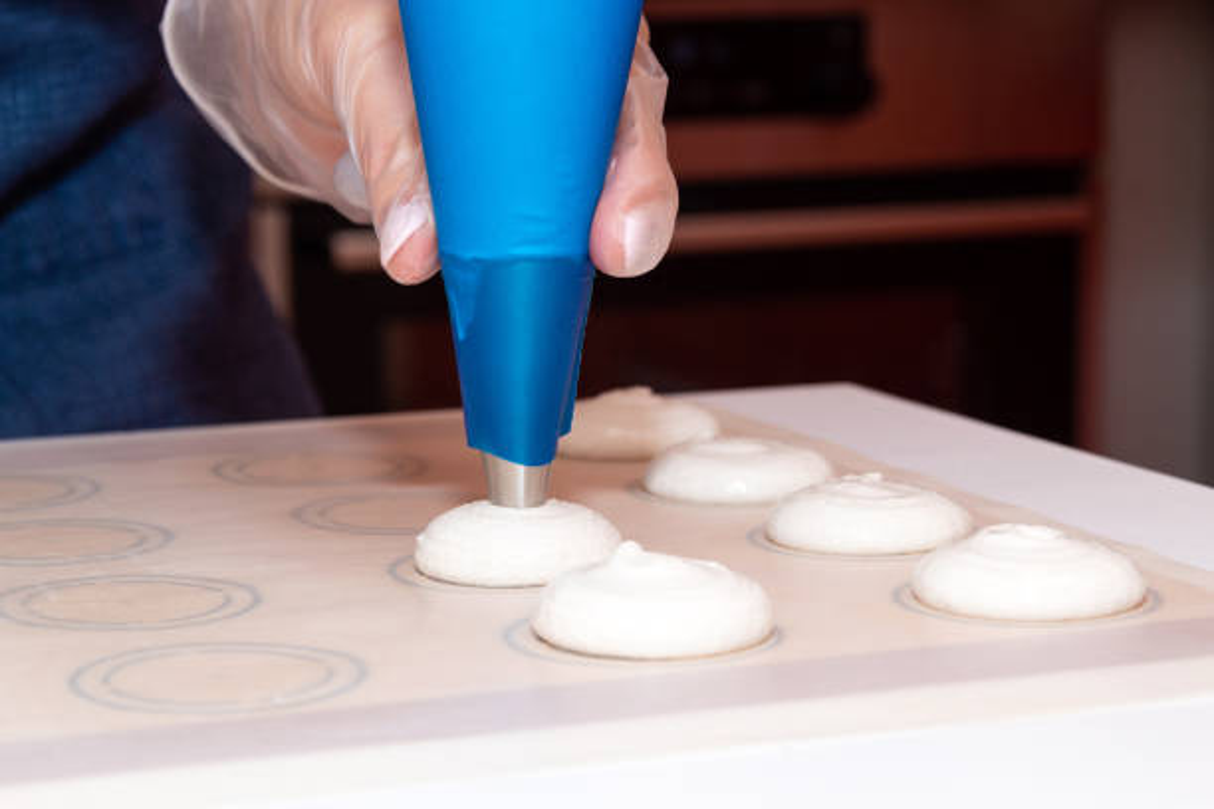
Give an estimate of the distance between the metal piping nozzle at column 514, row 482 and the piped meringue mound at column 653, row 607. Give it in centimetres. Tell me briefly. About 7.3 cm, straight-line.
